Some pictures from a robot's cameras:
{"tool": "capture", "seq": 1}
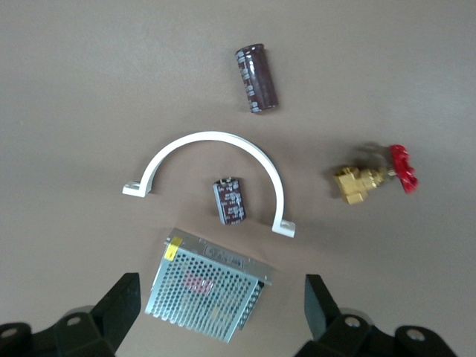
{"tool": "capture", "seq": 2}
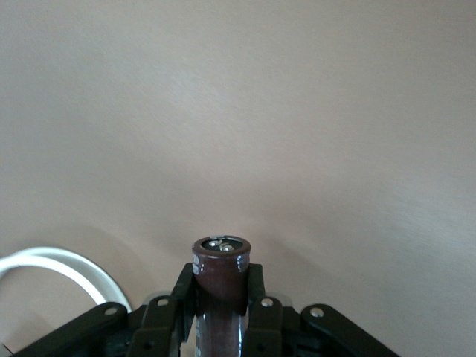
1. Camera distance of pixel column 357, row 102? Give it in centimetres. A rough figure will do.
22 cm
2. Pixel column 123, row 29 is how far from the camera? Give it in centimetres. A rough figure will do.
24 cm
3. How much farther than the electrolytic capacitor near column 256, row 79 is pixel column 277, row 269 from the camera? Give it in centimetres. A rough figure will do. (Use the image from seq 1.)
8 cm
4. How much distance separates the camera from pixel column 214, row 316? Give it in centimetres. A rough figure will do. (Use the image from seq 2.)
14 cm
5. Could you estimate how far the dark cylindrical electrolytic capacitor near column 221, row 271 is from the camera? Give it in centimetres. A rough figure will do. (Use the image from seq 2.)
14 cm
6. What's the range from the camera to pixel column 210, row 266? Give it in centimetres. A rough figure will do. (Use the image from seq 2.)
14 cm
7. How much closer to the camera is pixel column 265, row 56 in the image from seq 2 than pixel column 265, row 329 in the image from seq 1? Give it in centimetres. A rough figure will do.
16 cm
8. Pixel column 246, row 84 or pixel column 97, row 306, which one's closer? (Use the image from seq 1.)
pixel column 97, row 306
